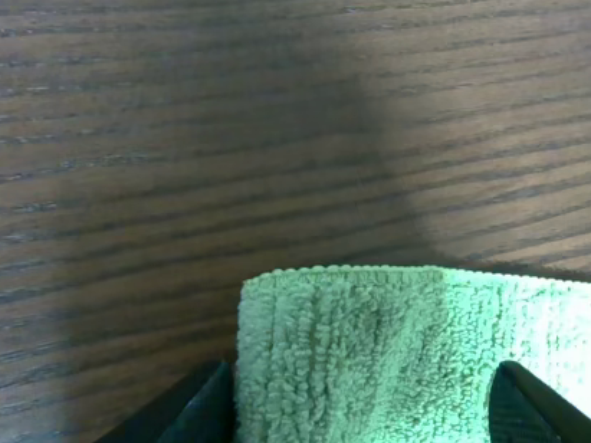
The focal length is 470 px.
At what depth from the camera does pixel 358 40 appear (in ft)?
0.40

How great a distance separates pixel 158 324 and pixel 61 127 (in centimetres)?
4.8

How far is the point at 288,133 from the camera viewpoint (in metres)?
0.12

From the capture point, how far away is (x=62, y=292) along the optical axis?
105 millimetres

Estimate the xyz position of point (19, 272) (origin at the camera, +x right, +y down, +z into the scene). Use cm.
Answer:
(-5.6, 1.0, 10.4)

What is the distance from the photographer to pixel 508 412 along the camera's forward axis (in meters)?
0.08

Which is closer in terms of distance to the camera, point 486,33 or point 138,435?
point 138,435

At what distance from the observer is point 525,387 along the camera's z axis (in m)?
0.07

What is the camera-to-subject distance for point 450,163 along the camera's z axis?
4.85 inches

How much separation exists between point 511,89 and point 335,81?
5.3 cm

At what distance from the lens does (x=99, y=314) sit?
105mm

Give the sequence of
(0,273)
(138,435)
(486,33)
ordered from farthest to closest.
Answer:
(486,33) → (0,273) → (138,435)

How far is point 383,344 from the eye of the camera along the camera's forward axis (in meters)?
0.11

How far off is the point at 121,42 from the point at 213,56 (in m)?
0.02

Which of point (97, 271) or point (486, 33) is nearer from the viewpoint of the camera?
point (97, 271)

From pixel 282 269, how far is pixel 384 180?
0.114 ft

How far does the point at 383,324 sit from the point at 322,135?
0.05 metres

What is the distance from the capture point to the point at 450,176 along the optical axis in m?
0.12

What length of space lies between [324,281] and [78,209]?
0.06m

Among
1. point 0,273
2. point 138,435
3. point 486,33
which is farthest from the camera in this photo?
point 486,33

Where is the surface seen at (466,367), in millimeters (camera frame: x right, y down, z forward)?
(44, 37, 115)

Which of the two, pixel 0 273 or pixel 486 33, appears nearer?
pixel 0 273

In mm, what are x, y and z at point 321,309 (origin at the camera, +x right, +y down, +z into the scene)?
(6, 21, 110)
